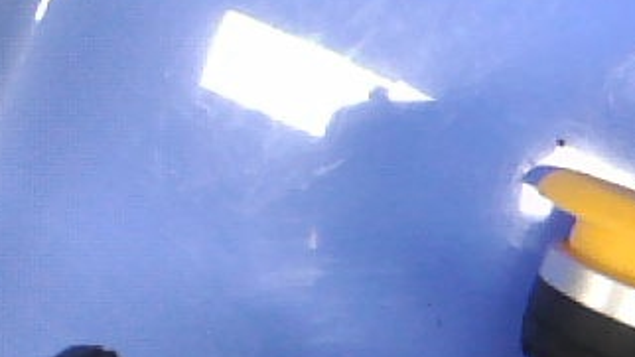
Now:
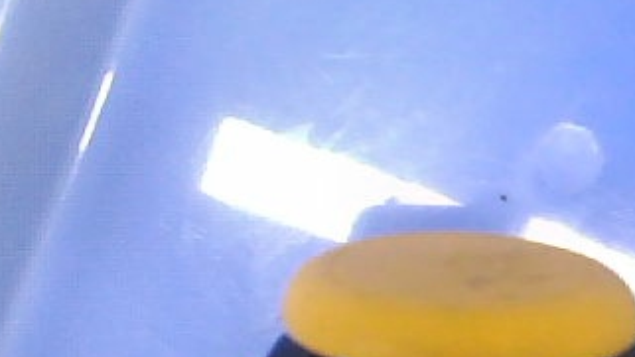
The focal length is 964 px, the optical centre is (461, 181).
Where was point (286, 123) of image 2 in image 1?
[289, 30]
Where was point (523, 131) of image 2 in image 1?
[591, 55]
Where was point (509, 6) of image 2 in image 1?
out of view
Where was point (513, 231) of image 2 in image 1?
hidden
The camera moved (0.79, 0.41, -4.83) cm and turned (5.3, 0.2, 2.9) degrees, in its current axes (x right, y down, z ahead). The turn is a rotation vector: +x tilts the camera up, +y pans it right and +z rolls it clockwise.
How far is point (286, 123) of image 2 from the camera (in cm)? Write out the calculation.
In image 1: (289, 30)
Lens distortion: small
Corrected for the turn = (289, 30) rotated by (-5.3, -0.2, -2.9) degrees = (282, 129)
Shift in y = 129 - 123 = 6 px, too small to triangulate
Estimated depth ≈ 22.6 cm
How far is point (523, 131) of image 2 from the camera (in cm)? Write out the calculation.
In image 1: (591, 55)
Lens distortion: small
Corrected for the turn = (591, 55) rotated by (-5.3, -0.2, -2.9) degrees = (582, 139)
Shift in x = 582 - 523 = 59 px
Pixels from centre = 582 - 461 = 121 px
Depth = (focal length * move right - pixels from centre * move ahead) / shift = (964 * 0.79 - 121 * (-4.83)) / 59 = (761.56 - (-584.43)) / 59 = 1345.99 / 59 = 22.8 cm
